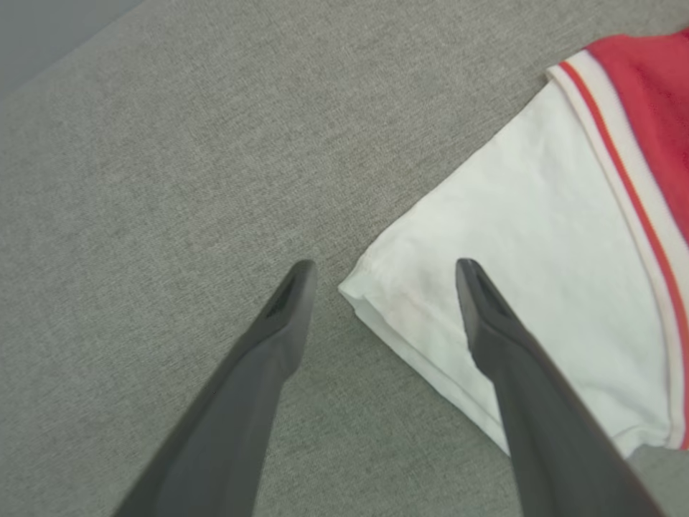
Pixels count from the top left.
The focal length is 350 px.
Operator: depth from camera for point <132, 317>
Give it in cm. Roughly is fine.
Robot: 16 centimetres
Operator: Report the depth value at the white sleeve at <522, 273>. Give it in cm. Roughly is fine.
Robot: 13 centimetres
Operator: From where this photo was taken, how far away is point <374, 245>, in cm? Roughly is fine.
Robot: 14 centimetres
